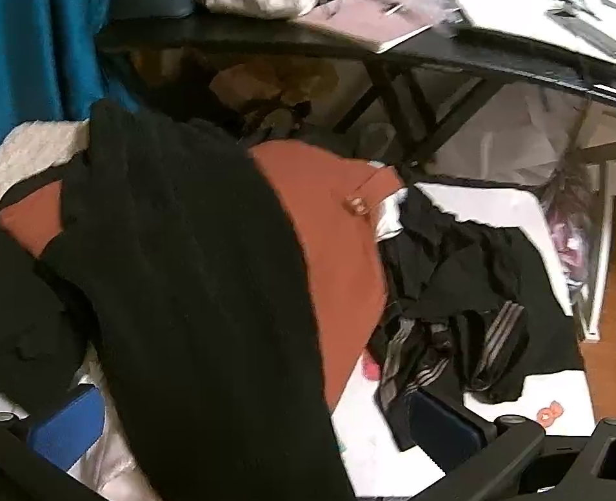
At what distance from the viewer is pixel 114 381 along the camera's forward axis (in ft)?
1.337

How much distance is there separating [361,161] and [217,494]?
1.544ft

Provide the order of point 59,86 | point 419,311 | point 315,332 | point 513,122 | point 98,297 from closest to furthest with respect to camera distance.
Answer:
point 98,297 < point 315,332 < point 419,311 < point 59,86 < point 513,122

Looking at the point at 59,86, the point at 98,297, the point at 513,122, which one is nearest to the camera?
the point at 98,297

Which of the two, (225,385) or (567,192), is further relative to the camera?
(567,192)

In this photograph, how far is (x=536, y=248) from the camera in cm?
68.5

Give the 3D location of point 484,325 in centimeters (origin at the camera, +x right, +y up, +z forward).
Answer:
(21.4, -8.7, 55.2)

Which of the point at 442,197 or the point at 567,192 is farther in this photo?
the point at 567,192

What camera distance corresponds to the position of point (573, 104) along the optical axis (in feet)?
3.809

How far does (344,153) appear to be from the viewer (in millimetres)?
718

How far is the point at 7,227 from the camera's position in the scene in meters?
0.454

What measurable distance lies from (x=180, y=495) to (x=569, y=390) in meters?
0.492

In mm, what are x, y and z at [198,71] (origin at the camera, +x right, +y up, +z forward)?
(-249, 422, 1066)

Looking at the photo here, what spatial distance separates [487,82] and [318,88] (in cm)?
48.4

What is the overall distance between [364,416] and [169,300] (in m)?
0.258

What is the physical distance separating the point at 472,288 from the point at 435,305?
56 mm

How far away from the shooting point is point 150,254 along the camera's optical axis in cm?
45.9

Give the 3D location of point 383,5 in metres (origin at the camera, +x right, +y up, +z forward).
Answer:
(0.137, 0.415, 0.745)

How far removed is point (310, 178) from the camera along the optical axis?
0.626m

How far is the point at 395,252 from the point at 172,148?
1.005 ft

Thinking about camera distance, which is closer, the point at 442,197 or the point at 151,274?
the point at 151,274

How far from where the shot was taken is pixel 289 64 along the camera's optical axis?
1105mm

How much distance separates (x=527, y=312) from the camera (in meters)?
0.573
